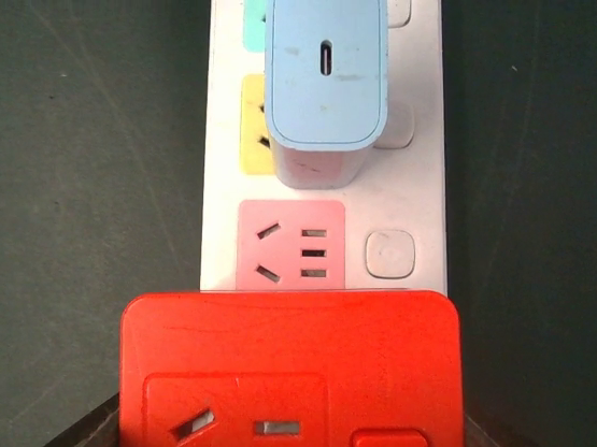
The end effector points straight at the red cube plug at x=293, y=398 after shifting 0.00 metres right and 0.02 metres up.
